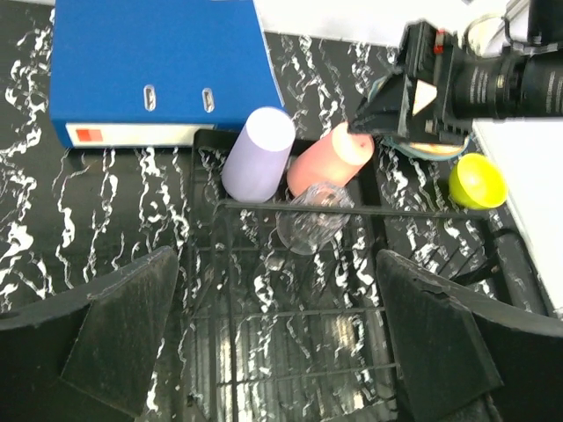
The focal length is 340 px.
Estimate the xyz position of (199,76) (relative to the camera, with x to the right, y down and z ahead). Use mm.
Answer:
(-125, -205, 509)

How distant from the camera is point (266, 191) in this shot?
0.489 meters

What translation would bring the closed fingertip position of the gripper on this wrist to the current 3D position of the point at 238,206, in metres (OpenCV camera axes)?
(-0.031, -0.025, 0.107)

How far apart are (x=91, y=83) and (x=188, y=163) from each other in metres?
0.164

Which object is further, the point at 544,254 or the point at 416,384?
the point at 544,254

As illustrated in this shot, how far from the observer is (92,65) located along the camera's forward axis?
1.510 feet

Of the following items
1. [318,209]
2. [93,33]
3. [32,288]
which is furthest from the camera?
[93,33]

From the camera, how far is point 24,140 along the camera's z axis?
18.43 inches

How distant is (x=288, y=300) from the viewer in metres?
0.497

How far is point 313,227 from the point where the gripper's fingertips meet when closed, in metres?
0.302

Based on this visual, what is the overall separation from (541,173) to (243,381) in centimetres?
74.3

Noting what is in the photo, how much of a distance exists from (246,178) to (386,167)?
0.316 m

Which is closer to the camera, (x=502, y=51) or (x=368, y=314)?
(x=502, y=51)

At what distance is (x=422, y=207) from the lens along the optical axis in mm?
644

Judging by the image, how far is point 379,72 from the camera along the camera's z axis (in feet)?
2.491

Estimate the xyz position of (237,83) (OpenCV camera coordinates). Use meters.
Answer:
(-0.069, -0.202, 0.528)

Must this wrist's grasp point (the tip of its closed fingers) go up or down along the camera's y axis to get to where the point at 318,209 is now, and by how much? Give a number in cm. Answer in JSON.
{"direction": "up", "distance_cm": 2.3}

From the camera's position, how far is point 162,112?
0.461 m

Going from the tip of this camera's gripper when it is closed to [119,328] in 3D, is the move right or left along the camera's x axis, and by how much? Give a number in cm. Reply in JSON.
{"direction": "left", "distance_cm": 4.4}

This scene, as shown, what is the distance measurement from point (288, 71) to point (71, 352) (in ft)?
2.233

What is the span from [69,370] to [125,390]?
0.106 feet

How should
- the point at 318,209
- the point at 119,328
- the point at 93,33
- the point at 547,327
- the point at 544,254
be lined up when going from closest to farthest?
the point at 547,327 → the point at 119,328 → the point at 318,209 → the point at 93,33 → the point at 544,254

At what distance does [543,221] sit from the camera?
73.3 centimetres

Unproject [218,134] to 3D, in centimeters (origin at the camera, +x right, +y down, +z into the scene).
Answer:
(-9.3, -11.5, 49.9)

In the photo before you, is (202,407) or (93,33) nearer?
(202,407)

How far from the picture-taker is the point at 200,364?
42.9 cm

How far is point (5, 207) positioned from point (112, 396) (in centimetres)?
45.9
